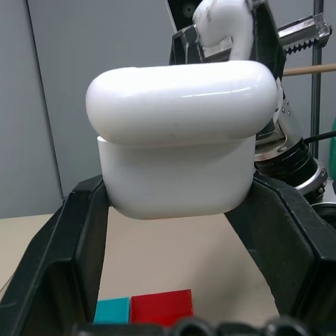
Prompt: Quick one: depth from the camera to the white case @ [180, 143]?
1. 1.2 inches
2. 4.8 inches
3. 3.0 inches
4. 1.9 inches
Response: 3

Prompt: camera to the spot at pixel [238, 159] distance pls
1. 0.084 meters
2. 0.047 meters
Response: 1

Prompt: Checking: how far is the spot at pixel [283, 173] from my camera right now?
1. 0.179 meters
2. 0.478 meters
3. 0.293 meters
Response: 3

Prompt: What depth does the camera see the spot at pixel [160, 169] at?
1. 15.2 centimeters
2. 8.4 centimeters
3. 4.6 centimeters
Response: 2

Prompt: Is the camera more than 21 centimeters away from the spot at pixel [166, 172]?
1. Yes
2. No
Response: 2

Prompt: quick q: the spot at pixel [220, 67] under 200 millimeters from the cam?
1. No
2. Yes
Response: 2

